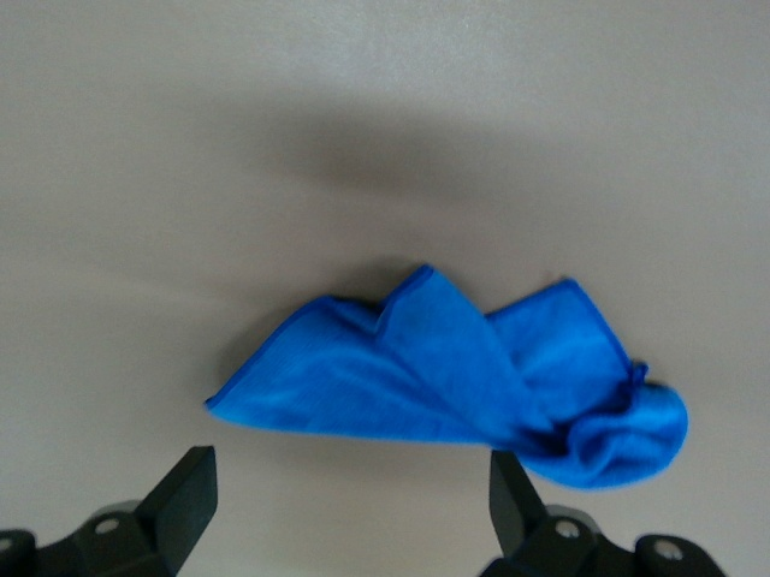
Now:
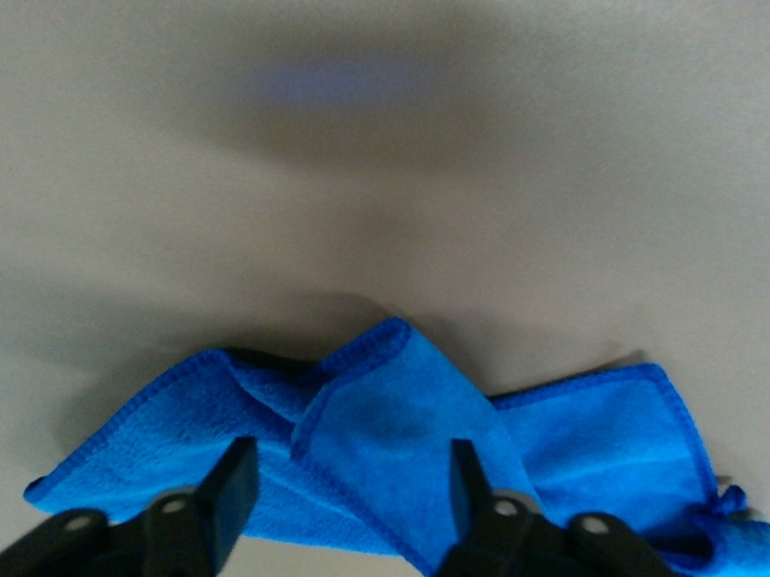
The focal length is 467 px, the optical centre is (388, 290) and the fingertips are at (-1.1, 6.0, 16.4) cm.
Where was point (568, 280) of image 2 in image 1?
[514, 235]
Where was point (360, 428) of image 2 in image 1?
[411, 330]
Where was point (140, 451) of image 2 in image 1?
[282, 359]
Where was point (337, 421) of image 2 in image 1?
[397, 327]
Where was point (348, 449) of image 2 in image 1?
[405, 342]
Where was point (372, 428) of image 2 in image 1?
[417, 330]
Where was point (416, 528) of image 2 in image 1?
[449, 390]
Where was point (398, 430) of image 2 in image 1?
[433, 328]
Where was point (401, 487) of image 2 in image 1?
[439, 365]
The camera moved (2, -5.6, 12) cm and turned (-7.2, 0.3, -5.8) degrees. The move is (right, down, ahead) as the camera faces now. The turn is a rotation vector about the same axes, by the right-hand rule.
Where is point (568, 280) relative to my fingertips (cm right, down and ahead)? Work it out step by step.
In image 1: (514, 235)
Lens distortion: small
Without the rotation = (514, 235) rotated by (7.2, -0.3, 5.8) degrees = (522, 188)
Parallax in y = 188 − 280 = -92 px
Pixels from centre = 188 − 290 = -102 px
Depth = (focal length × move down − pixels from centre × move ahead) ÷ parallax = (467 × (-5.6) − (-102) × 12) ÷ (-92) = (-2615.2 − (-1224)) ÷ (-92) = -1391.2 ÷ (-92) = 15.1 cm
Right of the camera = (x − centre x) × depth ÷ focal length = (568 − 388) × 15.1 ÷ 467 = 5.8 cm
Down from the camera = (y − centre y) × depth ÷ focal length = (280 − 290) × 15.1 ÷ 467 = -0.3 cm
Offset = (right, down, depth) − fingertips = (5.8, -0.3, 15.1) − (-1.1, 6.0, 16.4) = (6.9, -6.3, -1.3) cm
If I closed now, would that point be between the fingertips? no
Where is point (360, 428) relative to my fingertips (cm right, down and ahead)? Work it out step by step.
In image 1: (411, 330)
Lens distortion: small
Without the rotation = (411, 330) rotated by (7.2, -0.3, 5.8) degrees = (407, 273)
Parallax in y = 273 − 428 = -155 px
Pixels from centre = 273 − 290 = -17 px
Depth = (focal length × move down − pixels from centre × move ahead) ÷ parallax = (467 × (-5.6) − (-17) × 12) ÷ (-155) = (-2615.2 − (-204)) ÷ (-155) = -2411.2 ÷ (-155) = 15.6 cm
Right of the camera = (x − centre x) × depth ÷ focal length = (360 − 388) × 15.6 ÷ 467 = -0.9 cm
Down from the camera = (y − centre y) × depth ÷ focal length = (428 − 290) × 15.6 ÷ 467 = 4.6 cm
Offset = (right, down, depth) − fingertips = (-0.9, 4.6, 15.6) − (-1.1, 6.0, 16.4) = (0.2, -1.4, -0.8) cm
If I closed now, would that point be between the fingertips? maybe
